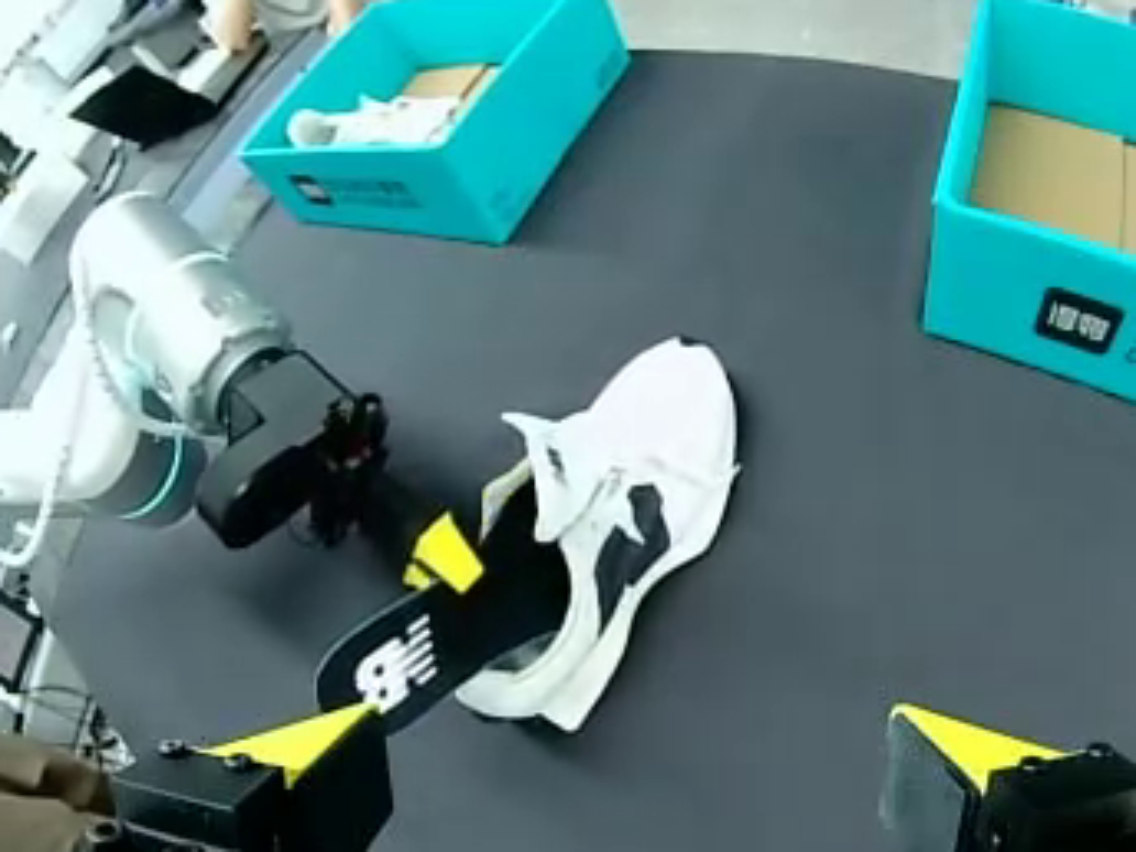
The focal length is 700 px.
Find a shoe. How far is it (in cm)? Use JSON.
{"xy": [629, 477], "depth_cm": 42.7}
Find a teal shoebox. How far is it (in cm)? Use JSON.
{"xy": [546, 34], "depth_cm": 58.3}
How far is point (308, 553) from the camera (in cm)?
57.6
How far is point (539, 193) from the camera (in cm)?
66.6
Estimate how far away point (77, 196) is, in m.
1.312
